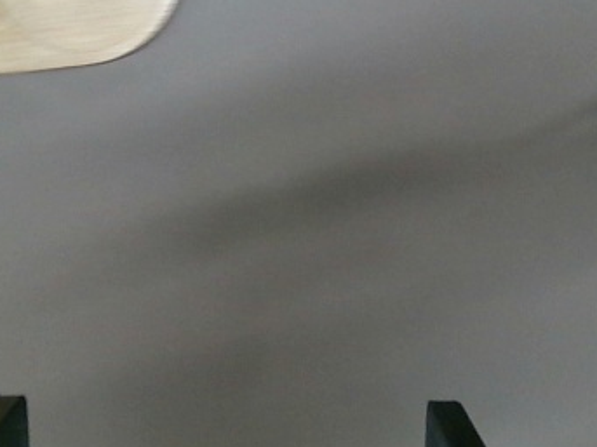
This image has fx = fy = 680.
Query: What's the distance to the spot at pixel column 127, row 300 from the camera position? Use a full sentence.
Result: The distance from the camera to the spot at pixel column 127, row 300 is 49.2 centimeters.
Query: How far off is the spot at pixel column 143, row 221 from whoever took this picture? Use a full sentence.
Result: Along the camera's viewing axis, the spot at pixel column 143, row 221 is 47.4 centimeters out.
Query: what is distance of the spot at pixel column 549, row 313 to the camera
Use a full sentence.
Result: The depth at the spot at pixel column 549, row 313 is 52.1 centimeters.
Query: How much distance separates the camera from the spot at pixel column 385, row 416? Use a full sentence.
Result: In camera coordinates, the spot at pixel column 385, row 416 has a depth of 53.9 centimeters.
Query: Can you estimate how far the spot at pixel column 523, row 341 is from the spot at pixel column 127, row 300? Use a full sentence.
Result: Going straight from the spot at pixel column 127, row 300 to the spot at pixel column 523, row 341 covers 29.7 centimeters.
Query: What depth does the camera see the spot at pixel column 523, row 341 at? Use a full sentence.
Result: The range from the camera to the spot at pixel column 523, row 341 is 52.6 centimeters.
